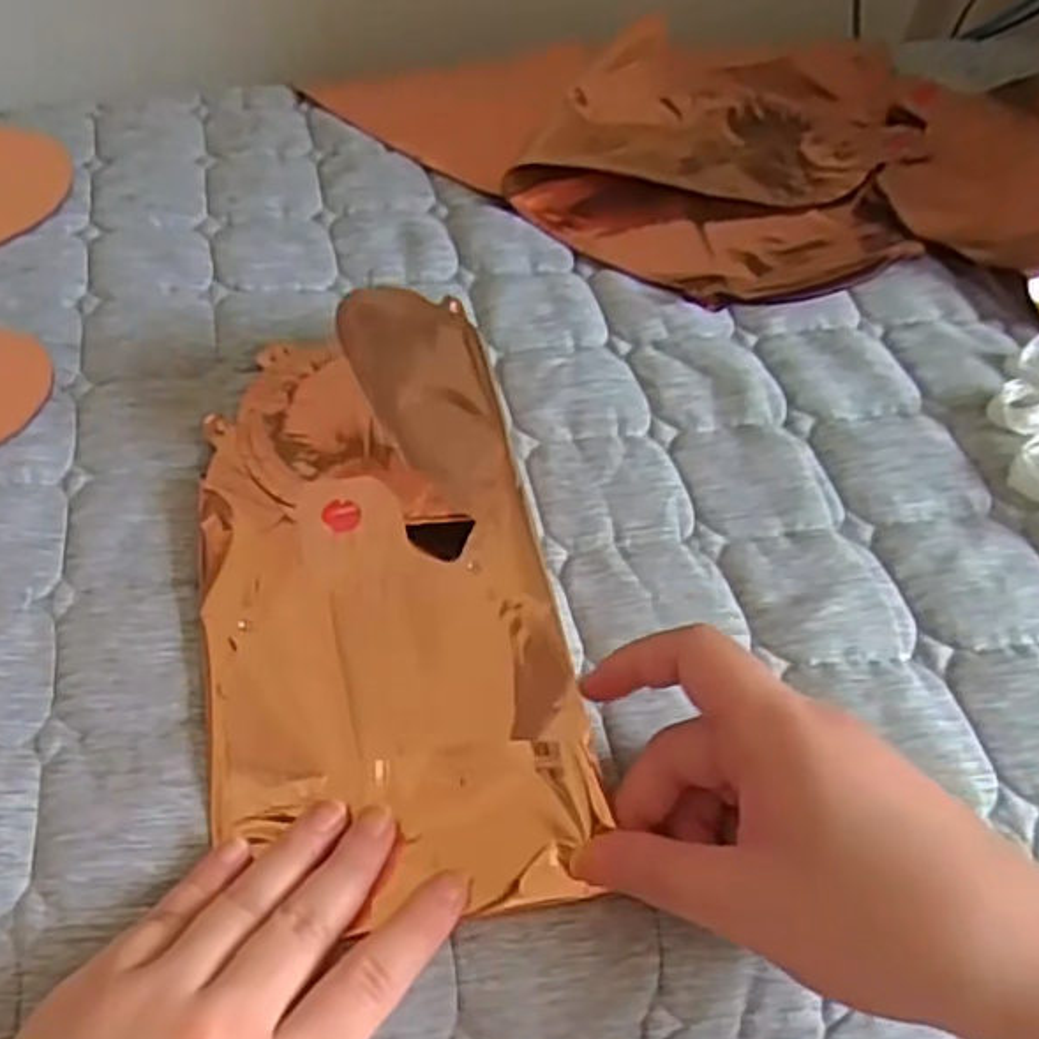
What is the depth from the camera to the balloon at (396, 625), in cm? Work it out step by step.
Opposite edges: (372, 288), (477, 916)
Real span across the line of sight ≈ 24.3 cm
Apparent span = sqrt((477 - 372)^2 + (916 - 288)^2) = 637 px
Focal length ≈ 990 px
Distance = focal length * real span / apparent span = 990 * 24.3 / 637 = 37.8 cm
